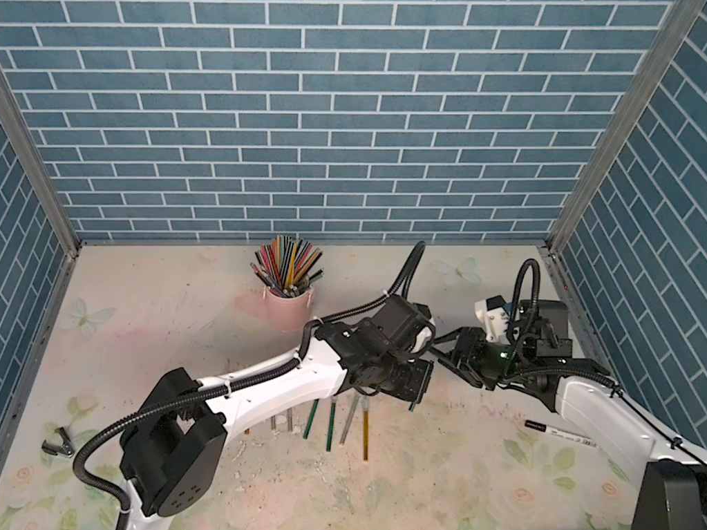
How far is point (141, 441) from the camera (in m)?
0.526
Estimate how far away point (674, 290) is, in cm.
88.9
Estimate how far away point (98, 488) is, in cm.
50.6
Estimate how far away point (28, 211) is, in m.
1.095
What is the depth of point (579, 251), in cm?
119.7
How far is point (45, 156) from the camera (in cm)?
108.2
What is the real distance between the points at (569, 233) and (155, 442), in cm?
111.7
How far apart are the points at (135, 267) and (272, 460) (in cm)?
56.6
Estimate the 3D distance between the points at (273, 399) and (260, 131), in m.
0.661
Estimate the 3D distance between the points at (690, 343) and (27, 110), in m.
1.275
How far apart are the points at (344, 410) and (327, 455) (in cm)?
9.5
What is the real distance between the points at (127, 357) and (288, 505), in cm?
44.5
